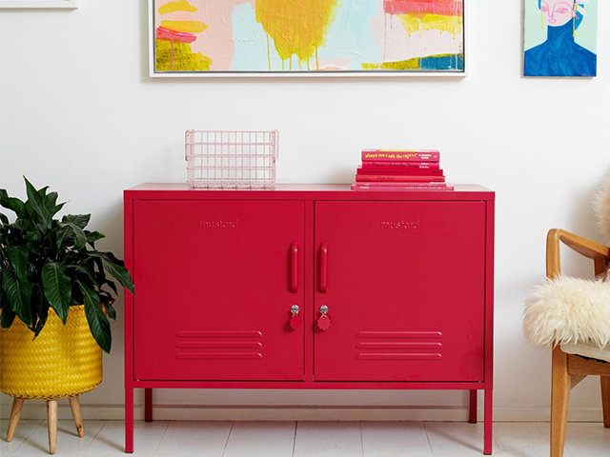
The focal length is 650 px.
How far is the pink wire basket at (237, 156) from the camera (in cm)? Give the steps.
Endpoints: (185, 159), (277, 159)
Physical size ≈ 33.3 cm
Size in the image = 277 - 185 = 92 px
Distance from the camera = focal length · physical size / size in the image = 650 · 33.3 / 92 = 235.3 cm
